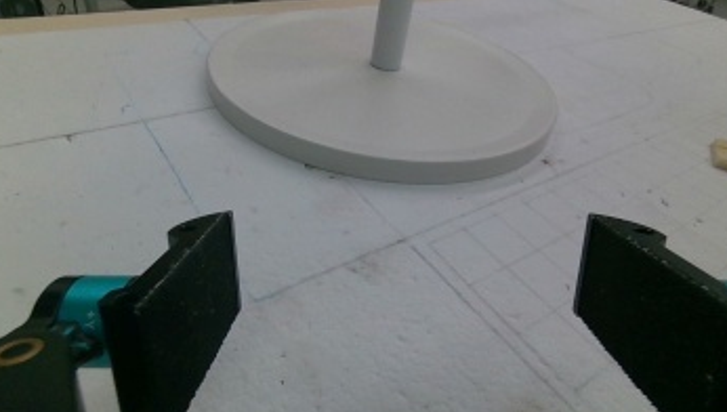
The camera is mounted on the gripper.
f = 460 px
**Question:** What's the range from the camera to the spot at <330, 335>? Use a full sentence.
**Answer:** Looking through the camera, the spot at <330, 335> is about 5.6 inches away.

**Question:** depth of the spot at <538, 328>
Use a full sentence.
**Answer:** From the viewpoint of this photo, the spot at <538, 328> is 6.1 inches away.

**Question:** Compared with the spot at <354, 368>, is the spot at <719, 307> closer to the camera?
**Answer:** Yep.

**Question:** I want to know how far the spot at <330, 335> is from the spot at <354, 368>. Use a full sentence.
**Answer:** A straight line from the spot at <330, 335> to the spot at <354, 368> would be 0.5 inches long.

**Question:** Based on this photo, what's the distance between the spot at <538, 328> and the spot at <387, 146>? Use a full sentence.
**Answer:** The distance separating the spot at <538, 328> and the spot at <387, 146> is roughly 4.0 inches.

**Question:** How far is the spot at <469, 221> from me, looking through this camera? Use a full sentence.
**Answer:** The photo places the spot at <469, 221> at a depth of 7.7 inches.

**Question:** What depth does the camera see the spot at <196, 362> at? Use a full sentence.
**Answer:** Seen from the camera, the spot at <196, 362> lies at a depth of 3.1 inches.

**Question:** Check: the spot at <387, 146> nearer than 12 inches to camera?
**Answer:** Yep.

